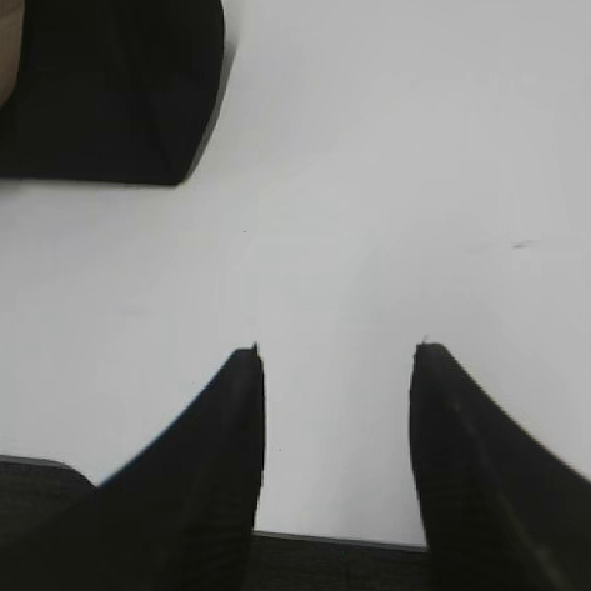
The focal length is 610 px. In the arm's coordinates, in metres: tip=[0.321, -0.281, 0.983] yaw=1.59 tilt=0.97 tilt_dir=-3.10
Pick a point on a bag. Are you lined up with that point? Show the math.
Bag: pixel (93, 85)
Where the gripper would land if lowered straight down: (346, 541)
Error right in the image ≈ -0.139 m
Error up in the image ≈ 0.230 m
Image right, in the arm's axes = (cos(yaw), sin(yaw)) = (cos(1.59), sin(1.59)) = (-0.019, 1.000)
Image up, in the arm's axes = (-sin(yaw), cos(yaw)) = (-1.000, -0.019)
Move = error right × image right + error up × image up = -0.139 × (-0.019, 1.000) + 0.230 × (-1.000, -0.019) = (-0.227, -0.143) m
Goal = tip + move = (0.321, -0.281) + (-0.227, -0.143) = (0.094, -0.424) m
Distance to move = √((-0.227)² + (-0.143)²) = 0.268 m
Lined up (within 0.02 m)? 0.268 ≥ 0.02, so no
